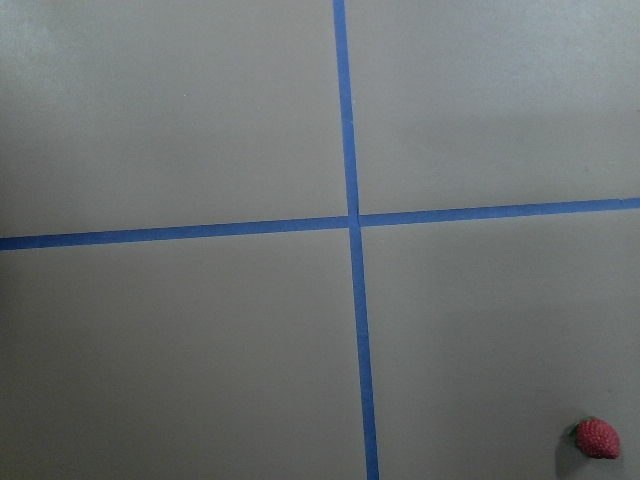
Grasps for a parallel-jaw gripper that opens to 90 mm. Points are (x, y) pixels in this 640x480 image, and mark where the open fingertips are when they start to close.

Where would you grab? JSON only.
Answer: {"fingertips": [[578, 474], [602, 397]]}

